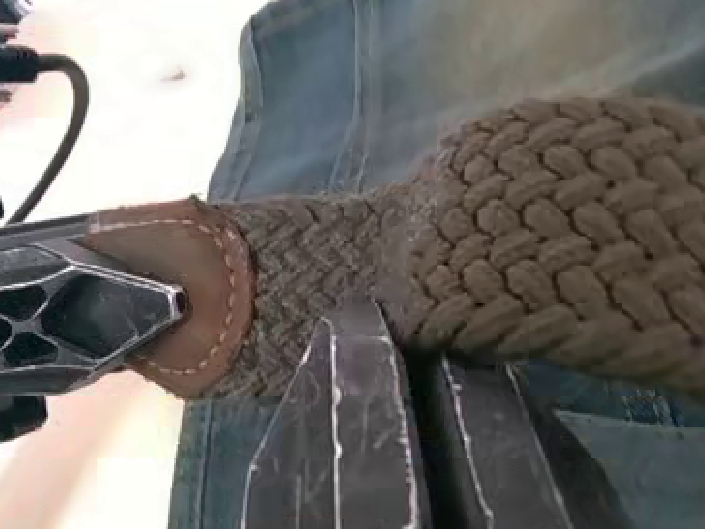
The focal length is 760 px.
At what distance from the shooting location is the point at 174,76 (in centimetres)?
42.7

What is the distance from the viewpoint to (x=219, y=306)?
0.404ft

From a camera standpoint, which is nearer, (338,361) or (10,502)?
(338,361)

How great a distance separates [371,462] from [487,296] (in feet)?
0.072

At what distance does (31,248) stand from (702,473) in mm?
139

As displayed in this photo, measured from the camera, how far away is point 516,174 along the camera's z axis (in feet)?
0.267

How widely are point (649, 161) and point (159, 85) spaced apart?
15.41 inches

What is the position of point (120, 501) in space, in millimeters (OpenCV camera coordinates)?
(-82, 84, 270)

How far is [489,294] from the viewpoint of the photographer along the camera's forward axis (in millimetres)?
76

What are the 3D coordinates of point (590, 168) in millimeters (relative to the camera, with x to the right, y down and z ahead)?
(25, -10, 79)

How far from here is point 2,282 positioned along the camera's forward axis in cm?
12.9

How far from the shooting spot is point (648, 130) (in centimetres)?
7.9

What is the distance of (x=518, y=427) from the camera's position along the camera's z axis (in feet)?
0.231

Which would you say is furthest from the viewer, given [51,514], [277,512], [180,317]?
[51,514]

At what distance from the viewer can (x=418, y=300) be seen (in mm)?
79

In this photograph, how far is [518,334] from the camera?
0.075 meters

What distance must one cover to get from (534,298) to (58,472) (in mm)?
269

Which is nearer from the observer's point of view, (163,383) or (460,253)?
(460,253)

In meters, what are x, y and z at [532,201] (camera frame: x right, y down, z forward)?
(0.019, -0.007, 0.079)

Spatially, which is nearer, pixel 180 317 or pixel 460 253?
pixel 460 253

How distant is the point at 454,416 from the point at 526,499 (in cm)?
1.1

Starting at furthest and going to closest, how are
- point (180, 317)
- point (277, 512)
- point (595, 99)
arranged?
point (180, 317), point (595, 99), point (277, 512)

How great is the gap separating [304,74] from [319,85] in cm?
1.6
